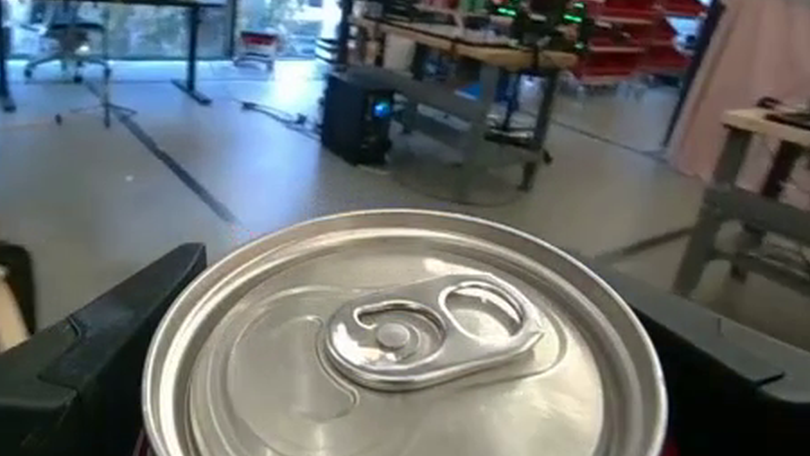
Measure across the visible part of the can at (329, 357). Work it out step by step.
Physical size ≈ 6.4 cm
Edge pixels: (148, 357), (656, 357)
Size in the image = 656 − 148 = 508 px
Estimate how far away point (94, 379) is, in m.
0.064
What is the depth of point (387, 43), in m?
3.742
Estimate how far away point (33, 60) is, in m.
3.959
